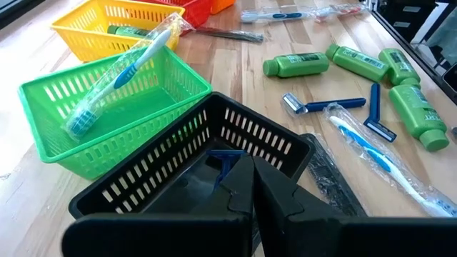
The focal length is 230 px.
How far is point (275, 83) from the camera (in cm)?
34.8
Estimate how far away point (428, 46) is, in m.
2.244
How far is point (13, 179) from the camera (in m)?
0.218
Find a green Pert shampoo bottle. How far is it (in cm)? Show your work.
Location: (300, 64)
Endpoints: (262, 68), (328, 61)
Size in the image = √((328 - 262)² + (68 - 61)²) = 66 px
Real size ≈ 10.1 cm
Distance = focal length × real size / size in the image = 230 × 10.1 / 66 = 35.2 cm
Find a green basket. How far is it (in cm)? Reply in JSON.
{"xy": [166, 88], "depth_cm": 30.9}
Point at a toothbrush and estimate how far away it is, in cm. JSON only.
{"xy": [432, 207], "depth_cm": 21.7}
